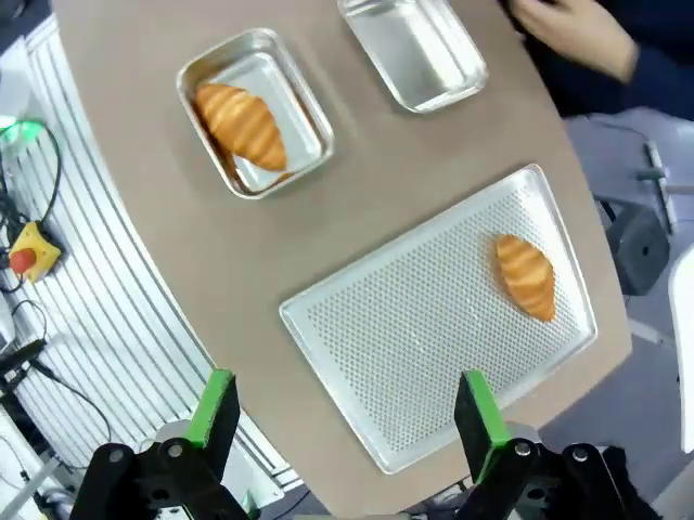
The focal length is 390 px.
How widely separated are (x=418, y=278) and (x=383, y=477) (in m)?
0.312

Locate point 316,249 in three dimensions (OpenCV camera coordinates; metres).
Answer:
(-0.039, -0.022, 0.485)

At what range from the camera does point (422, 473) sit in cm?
55.1

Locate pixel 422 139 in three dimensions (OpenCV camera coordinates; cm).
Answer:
(9.6, -16.5, 48.0)

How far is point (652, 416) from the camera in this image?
1.751m

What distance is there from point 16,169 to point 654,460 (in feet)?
11.039

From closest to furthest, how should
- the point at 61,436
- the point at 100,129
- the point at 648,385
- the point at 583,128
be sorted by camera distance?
1. the point at 100,129
2. the point at 61,436
3. the point at 583,128
4. the point at 648,385

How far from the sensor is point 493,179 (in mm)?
499

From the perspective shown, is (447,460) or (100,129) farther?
(447,460)

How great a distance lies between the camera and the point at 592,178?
1478mm

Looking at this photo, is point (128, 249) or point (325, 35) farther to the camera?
point (128, 249)

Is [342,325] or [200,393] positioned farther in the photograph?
[200,393]

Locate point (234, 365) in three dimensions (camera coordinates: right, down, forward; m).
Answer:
(-0.149, 0.129, 0.491)

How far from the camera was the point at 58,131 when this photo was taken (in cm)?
53.7

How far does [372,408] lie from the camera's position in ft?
1.710

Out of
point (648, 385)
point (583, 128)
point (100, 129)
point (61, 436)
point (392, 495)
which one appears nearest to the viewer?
point (100, 129)

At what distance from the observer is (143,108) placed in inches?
17.06

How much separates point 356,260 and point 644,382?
2160 mm

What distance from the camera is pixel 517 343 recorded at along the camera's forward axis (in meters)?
0.535

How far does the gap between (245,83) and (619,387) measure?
2175 millimetres

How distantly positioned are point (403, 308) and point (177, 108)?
39.2cm

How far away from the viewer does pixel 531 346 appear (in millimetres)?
539

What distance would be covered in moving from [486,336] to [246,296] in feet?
1.091
